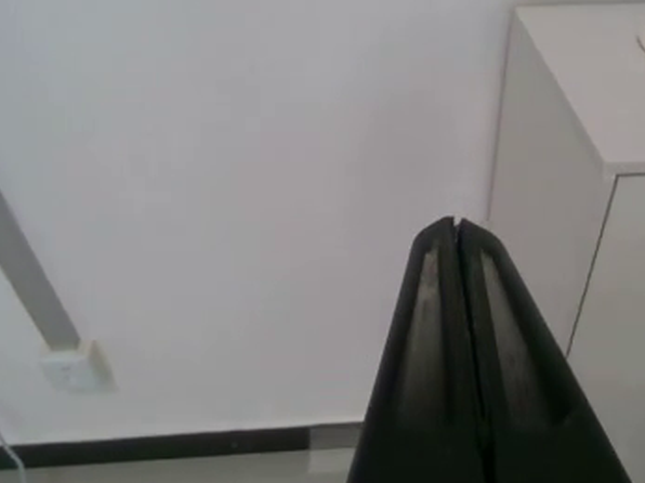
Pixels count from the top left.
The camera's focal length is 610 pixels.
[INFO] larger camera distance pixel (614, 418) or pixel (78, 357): pixel (78, 357)
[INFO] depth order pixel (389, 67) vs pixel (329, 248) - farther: pixel (329, 248)
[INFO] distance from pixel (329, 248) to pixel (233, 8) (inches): 13
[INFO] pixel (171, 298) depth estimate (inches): 35
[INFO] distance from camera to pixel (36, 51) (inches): 26
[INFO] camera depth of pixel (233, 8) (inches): 25
